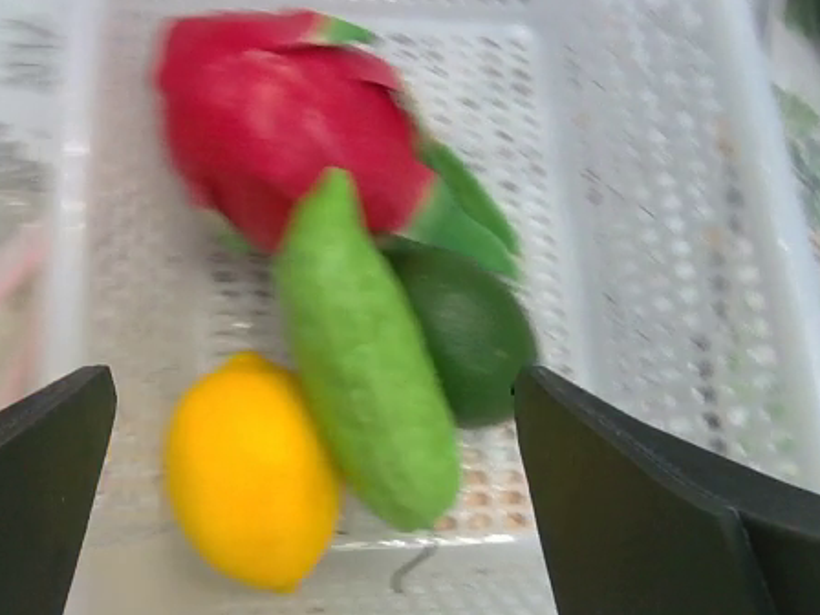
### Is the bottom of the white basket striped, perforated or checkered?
Perforated

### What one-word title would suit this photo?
Produce

### Determine whether the yellow lemon seen at x=249, y=469 is wider than 0.03 m.
yes

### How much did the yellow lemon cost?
The photo doesn't show what the lemon cost, so I can't tell.

